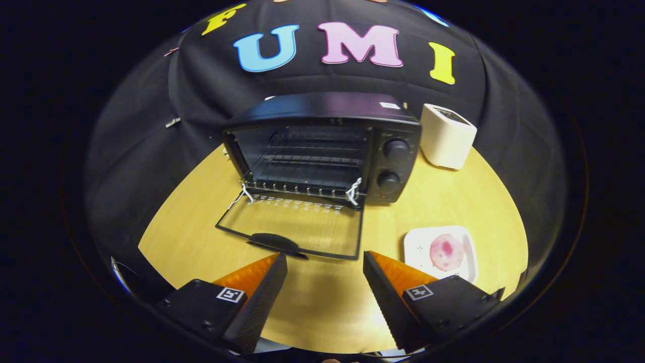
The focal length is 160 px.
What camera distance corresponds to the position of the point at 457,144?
12.49 inches

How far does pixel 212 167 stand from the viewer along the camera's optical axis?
489mm

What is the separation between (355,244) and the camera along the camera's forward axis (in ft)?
0.850

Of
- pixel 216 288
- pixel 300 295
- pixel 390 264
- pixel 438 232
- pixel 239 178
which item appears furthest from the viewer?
pixel 239 178

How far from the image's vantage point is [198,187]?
413 millimetres

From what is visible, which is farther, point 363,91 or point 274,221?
point 363,91

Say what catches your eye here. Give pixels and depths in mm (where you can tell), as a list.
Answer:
- white plate [415,247]: 236 mm
- wooden table [443,201]: 298 mm
- handle [274,243]: 242 mm
- toaster oven [322,146]

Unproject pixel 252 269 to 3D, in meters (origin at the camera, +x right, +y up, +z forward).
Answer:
(-0.059, -0.073, 0.105)

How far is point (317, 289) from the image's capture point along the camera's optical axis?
0.208 m

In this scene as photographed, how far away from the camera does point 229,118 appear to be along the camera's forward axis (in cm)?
71.3

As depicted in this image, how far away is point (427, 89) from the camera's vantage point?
519 millimetres

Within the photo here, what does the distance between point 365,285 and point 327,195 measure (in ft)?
0.609

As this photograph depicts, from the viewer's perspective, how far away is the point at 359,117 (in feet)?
0.603

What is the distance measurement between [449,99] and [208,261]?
3.677 ft

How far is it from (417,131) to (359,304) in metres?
0.291

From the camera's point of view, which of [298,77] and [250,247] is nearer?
[250,247]

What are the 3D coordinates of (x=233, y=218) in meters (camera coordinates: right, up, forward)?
(-0.209, -0.078, 0.320)

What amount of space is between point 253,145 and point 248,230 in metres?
0.203
